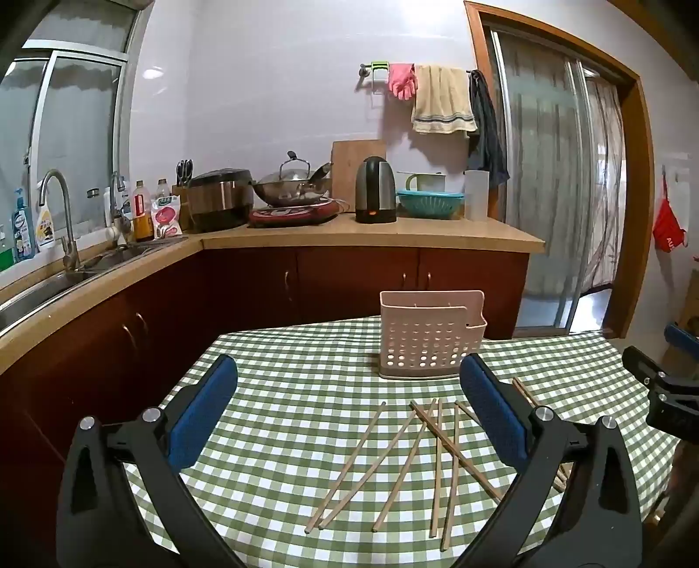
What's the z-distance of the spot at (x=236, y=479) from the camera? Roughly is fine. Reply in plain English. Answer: From the viewpoint of this photo, the spot at (x=236, y=479) is 25 cm away.
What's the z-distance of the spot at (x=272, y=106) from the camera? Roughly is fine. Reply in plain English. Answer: From the viewpoint of this photo, the spot at (x=272, y=106) is 114 cm away.
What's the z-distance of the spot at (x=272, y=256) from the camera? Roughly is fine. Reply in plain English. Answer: From the viewpoint of this photo, the spot at (x=272, y=256) is 82 cm away.
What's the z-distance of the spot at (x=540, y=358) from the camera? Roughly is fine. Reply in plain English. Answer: From the viewpoint of this photo, the spot at (x=540, y=358) is 45 cm away.
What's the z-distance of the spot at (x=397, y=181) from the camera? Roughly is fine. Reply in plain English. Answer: From the viewpoint of this photo, the spot at (x=397, y=181) is 105 cm away.
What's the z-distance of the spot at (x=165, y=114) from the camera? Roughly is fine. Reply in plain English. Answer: From the viewpoint of this photo, the spot at (x=165, y=114) is 105 cm away.
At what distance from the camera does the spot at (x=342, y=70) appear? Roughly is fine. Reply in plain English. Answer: Measured from the camera, the spot at (x=342, y=70) is 103 cm away.
